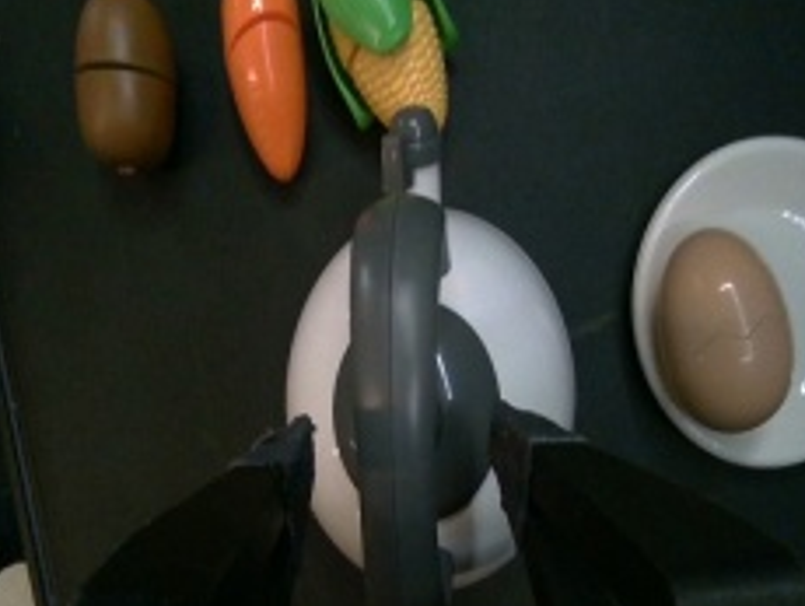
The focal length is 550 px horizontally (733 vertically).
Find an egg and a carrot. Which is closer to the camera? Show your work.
Egg: pixel (740, 306), depth ≈ 17.8 cm
Carrot: pixel (271, 82), depth ≈ 20.3 cm
Comparison: 17.8 < 20.3
Answer: egg
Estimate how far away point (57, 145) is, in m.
0.245
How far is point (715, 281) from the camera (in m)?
0.181
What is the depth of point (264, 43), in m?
0.201
